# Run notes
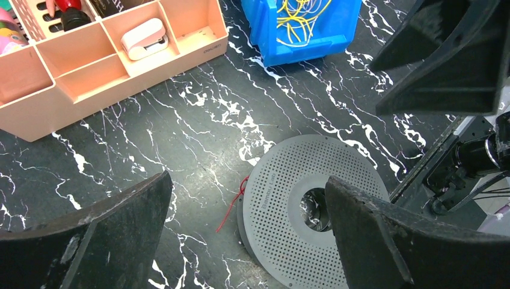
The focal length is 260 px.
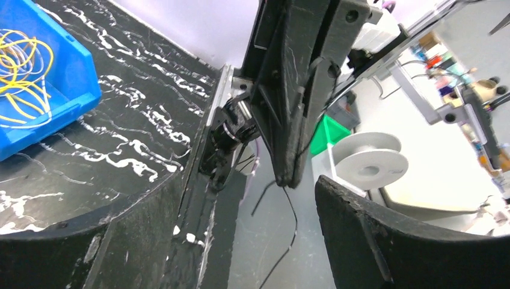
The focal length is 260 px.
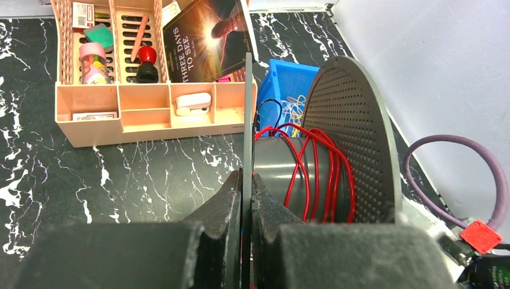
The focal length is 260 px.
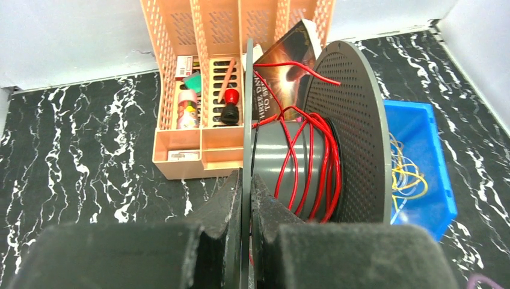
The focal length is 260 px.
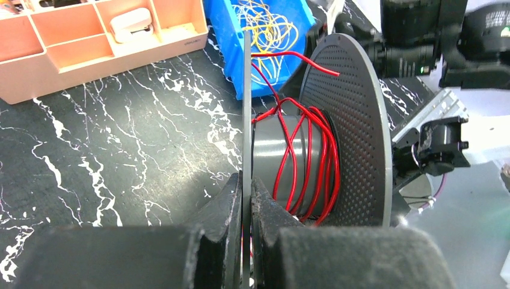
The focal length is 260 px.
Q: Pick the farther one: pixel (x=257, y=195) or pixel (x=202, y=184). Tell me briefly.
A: Pixel (x=202, y=184) is further.
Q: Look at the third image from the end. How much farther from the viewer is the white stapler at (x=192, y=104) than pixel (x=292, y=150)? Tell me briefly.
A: 29.0 cm, approximately.
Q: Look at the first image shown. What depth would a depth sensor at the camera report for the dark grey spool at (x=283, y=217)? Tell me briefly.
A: Estimated at 31.6 cm.
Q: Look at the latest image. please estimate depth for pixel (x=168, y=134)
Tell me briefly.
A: Looks like 43.2 cm.
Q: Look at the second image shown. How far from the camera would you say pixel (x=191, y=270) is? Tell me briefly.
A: Pixel (x=191, y=270) sits about 41.9 cm away.
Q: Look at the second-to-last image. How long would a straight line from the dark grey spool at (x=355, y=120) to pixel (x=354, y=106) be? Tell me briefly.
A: ~0.9 cm
